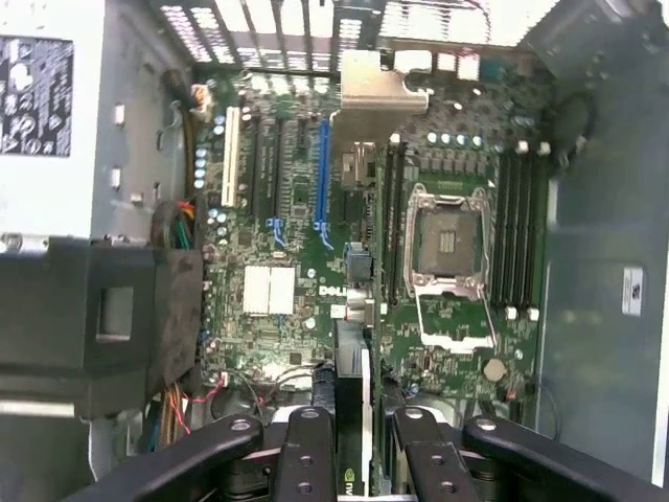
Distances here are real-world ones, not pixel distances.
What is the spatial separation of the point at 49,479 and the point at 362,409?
32.2 cm

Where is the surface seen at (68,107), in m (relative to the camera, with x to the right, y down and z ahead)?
(-0.144, -0.081, 0.222)

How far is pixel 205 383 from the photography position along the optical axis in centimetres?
37.0

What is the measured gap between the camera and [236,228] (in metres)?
0.368

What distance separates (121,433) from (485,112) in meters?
0.390

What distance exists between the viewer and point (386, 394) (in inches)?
5.02

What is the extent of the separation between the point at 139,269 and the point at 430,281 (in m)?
0.238

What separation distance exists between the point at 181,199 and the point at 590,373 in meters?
0.353

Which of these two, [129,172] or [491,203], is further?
[491,203]

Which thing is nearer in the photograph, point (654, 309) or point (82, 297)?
point (82, 297)

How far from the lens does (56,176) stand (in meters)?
0.222

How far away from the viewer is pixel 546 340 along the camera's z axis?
0.367 meters

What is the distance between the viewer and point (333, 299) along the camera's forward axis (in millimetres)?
372

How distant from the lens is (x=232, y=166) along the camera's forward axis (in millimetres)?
354

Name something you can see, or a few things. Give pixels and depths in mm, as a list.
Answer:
- motherboard (273, 208): 360 mm
- gpu (350, 375): 129 mm

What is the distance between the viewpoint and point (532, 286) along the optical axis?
37.4cm

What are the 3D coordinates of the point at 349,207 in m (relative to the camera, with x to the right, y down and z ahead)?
(0.014, -0.043, 0.370)
